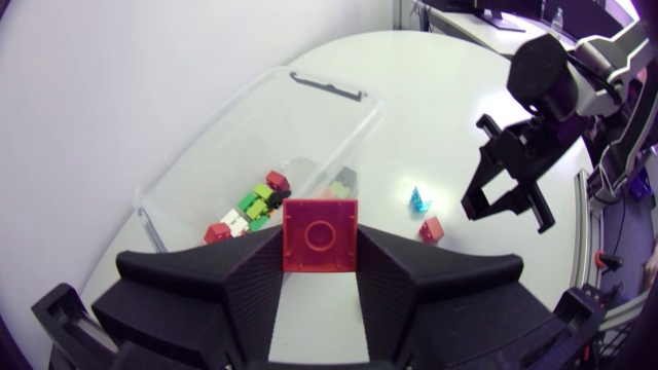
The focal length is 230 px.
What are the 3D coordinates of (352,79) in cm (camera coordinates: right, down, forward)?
(8.7, -23.4, 58.5)

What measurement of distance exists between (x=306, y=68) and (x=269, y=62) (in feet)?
0.377

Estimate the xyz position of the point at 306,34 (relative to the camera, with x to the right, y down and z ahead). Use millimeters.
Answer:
(-43, -462, 714)

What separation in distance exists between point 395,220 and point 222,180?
0.268 meters

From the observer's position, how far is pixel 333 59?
0.670 m

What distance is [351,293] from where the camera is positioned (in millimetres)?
285

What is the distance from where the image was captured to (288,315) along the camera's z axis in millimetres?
277

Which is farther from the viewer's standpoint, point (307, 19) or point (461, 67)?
point (307, 19)

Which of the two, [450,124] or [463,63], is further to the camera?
[463,63]

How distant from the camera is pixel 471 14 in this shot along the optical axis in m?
0.933

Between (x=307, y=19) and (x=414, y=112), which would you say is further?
(x=307, y=19)

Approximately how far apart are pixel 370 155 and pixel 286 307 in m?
0.296

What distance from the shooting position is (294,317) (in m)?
0.274

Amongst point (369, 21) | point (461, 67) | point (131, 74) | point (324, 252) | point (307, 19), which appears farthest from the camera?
point (369, 21)

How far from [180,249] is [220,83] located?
45.5 centimetres

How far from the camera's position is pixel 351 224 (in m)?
0.098

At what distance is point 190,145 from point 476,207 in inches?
14.88

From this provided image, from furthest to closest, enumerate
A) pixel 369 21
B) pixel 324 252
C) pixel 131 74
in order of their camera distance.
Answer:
pixel 369 21
pixel 131 74
pixel 324 252

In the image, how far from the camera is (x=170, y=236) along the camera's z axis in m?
0.224

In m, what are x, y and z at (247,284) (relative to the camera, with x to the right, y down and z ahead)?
(-0.019, 0.030, 0.053)

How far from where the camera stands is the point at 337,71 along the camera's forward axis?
0.620m

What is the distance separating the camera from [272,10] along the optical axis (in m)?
0.555

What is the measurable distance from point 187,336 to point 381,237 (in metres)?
0.067
